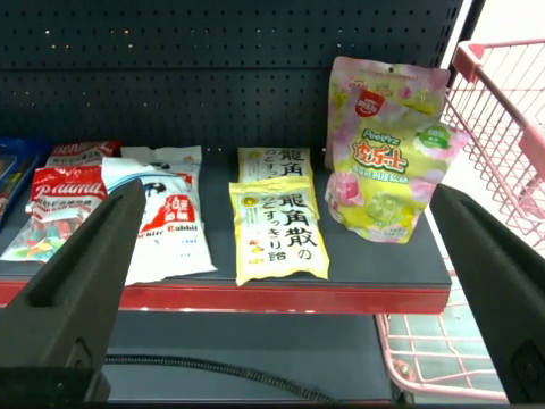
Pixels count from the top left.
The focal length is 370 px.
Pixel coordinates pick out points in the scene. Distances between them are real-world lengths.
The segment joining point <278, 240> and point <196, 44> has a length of 27 cm.
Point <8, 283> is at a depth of 42 cm.
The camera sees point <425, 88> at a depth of 47 cm.
